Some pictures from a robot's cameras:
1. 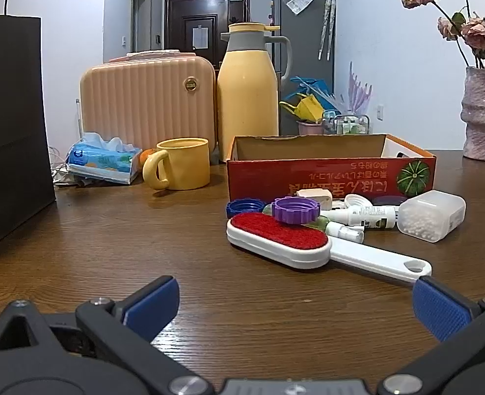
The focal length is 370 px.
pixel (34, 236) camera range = 472 millimeters
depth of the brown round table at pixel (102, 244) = 446 millimeters
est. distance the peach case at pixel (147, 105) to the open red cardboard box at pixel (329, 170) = 437 millimeters
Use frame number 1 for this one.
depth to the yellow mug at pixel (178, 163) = 629 millimeters
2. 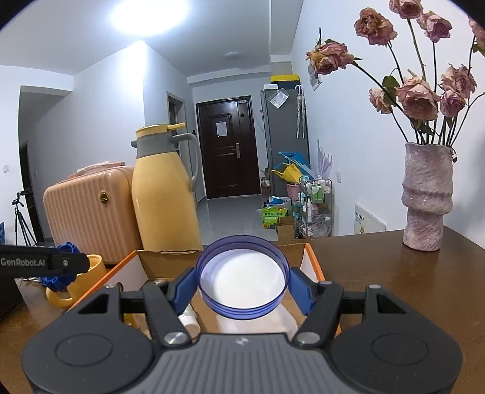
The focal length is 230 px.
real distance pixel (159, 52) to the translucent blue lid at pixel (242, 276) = 3770 millimeters
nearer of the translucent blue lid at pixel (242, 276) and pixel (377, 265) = the translucent blue lid at pixel (242, 276)
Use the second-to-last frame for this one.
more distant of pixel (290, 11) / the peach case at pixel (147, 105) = pixel (290, 11)
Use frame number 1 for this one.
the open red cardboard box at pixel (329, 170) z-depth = 526 millimeters
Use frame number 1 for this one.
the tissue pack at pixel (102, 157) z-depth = 669 millimeters
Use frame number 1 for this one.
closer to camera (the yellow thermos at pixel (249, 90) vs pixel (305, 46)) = the yellow thermos at pixel (249, 90)
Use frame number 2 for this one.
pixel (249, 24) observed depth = 2160 millimeters
